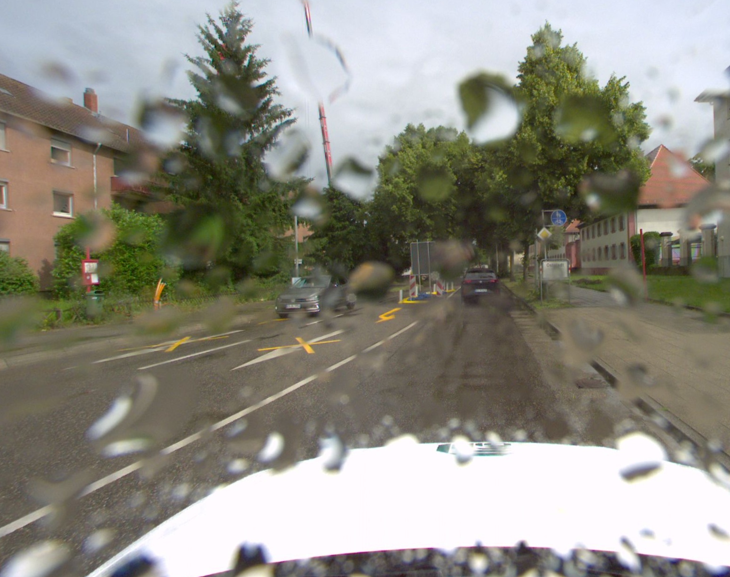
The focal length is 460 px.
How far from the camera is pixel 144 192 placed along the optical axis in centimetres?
3246

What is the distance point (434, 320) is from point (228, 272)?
465 inches

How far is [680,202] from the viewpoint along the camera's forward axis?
39.0m

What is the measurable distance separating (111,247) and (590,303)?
22.2m

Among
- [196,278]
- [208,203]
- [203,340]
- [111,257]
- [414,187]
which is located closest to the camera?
[203,340]

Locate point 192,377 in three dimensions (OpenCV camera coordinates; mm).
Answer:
(-2373, 1268, 7440)

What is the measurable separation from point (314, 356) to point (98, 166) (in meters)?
27.3

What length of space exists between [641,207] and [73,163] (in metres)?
44.0

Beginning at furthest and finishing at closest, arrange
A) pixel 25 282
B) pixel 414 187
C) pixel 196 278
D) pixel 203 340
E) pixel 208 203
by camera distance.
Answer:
pixel 414 187 → pixel 196 278 → pixel 208 203 → pixel 25 282 → pixel 203 340

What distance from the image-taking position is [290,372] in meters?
7.20

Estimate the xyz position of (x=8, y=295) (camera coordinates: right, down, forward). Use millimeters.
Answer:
(-13341, 184, 21408)

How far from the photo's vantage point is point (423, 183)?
125 ft

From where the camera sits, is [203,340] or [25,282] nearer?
[203,340]

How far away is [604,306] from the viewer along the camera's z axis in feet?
45.4

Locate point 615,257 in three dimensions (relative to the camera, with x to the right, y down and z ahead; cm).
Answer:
(2808, -331, 4627)

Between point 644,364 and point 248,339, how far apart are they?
8.30 m

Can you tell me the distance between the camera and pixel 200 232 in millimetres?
30678

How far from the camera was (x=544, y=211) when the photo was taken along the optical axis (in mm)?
17355

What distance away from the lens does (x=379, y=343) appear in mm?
10032

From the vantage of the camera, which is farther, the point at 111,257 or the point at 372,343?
the point at 111,257

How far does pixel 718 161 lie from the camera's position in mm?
23962

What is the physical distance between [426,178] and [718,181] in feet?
71.4

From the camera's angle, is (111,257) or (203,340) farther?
(111,257)
